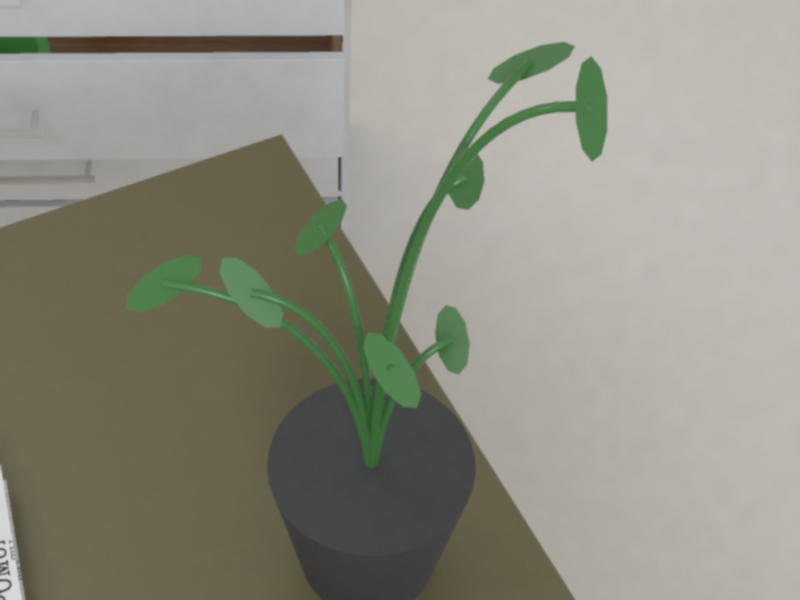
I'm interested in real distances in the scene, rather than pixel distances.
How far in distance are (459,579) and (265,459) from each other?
128 millimetres

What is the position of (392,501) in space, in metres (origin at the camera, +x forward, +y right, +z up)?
(0.740, -0.004, -0.096)

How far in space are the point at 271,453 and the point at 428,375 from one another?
6.57 inches

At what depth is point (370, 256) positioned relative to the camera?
7.101 ft

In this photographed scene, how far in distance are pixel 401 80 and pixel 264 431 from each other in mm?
1570

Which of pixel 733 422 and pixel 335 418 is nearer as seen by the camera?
pixel 335 418

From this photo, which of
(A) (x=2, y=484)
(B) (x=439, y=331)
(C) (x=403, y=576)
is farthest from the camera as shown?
(A) (x=2, y=484)

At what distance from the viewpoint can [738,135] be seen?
2336mm

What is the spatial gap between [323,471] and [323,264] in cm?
22.4

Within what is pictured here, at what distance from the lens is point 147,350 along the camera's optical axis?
90.2cm

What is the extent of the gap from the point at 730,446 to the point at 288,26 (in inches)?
33.25

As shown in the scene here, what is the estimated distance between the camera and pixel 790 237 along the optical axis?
2.214 m

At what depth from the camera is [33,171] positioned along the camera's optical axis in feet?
6.390

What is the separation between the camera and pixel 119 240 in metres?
0.953

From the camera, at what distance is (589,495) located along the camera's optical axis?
76.27 inches

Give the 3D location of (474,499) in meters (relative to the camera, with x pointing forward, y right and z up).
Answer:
(0.848, 0.041, -0.109)

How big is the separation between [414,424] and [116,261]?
26.4 centimetres

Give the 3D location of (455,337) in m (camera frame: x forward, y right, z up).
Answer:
(0.704, 0.025, -0.017)

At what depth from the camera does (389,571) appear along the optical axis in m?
0.744

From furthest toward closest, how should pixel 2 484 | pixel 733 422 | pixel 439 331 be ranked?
pixel 733 422
pixel 2 484
pixel 439 331

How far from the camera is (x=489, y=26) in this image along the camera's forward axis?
2.467m

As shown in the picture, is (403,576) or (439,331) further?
(403,576)

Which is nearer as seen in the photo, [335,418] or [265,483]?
[335,418]
